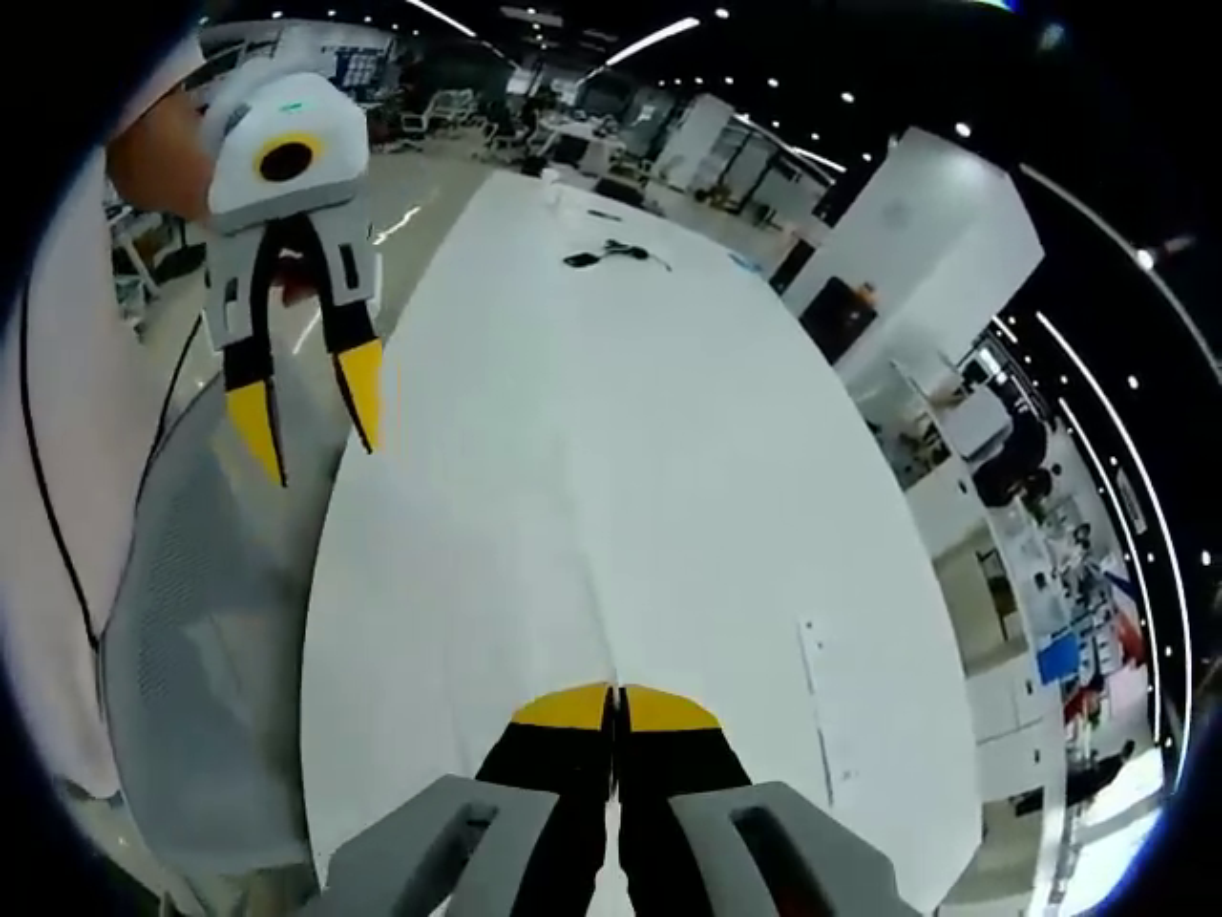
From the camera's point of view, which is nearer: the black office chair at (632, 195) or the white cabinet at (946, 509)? the white cabinet
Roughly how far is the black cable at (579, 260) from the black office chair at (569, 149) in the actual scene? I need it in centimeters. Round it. 471 cm
